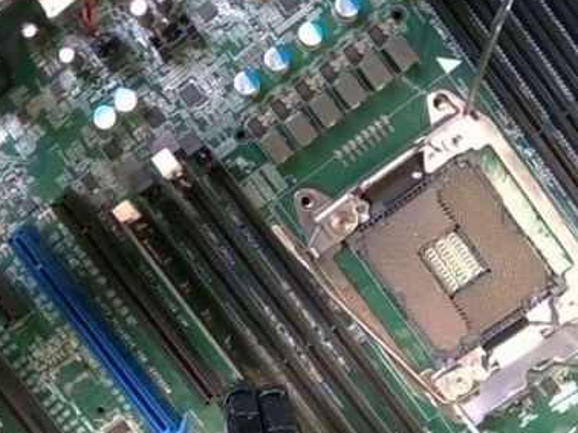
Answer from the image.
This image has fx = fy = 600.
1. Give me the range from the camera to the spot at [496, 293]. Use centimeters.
Around 22cm.
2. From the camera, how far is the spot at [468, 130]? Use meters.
Around 0.21m.
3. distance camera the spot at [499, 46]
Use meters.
Around 0.21m.
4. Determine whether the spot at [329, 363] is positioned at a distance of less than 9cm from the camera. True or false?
False.
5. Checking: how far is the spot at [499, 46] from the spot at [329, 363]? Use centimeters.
Around 12cm.
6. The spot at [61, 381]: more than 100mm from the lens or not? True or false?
True.
